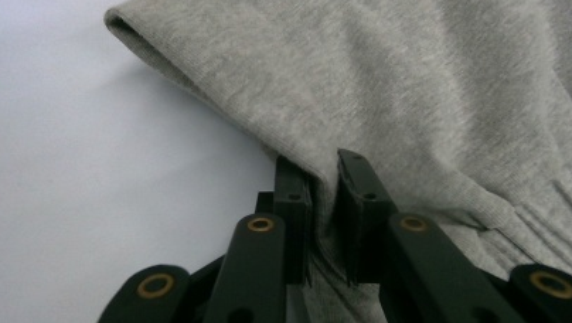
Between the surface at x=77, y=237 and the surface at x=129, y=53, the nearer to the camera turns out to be the surface at x=77, y=237.
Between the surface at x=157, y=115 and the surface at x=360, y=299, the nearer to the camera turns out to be the surface at x=360, y=299.
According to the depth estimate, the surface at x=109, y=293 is 94 millimetres from the camera.
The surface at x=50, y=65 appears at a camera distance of 110 millimetres.
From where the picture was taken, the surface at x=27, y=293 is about 90 millimetres away.
